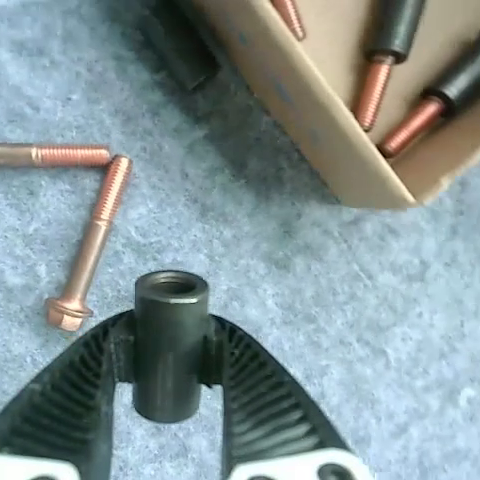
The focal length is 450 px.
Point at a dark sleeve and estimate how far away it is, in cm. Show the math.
Position in the image: (170, 345)
Edges: (174, 270), (174, 422)
Size in pixels = 422 − 270 = 152 px
Physical size ≈ 3.8 cm
Distance = focal length × physical size / size in pixels = 450 × 3.8 / 152 = 11.2 cm
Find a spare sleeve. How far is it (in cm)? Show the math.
Position in the image: (181, 45)
Edges: (159, 56), (198, 30)
Size in pixels = √((198 − 159)² + (56 − 30)²) = 47 px
Physical size ≈ 1.9 cm
Distance = focal length × physical size / size in pixels = 450 × 1.9 / 47 = 18.2 cm
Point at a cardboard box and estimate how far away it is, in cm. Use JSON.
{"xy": [313, 131], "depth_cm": 17.4}
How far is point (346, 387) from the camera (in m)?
0.210
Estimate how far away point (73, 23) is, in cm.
18.7
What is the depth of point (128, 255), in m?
0.195
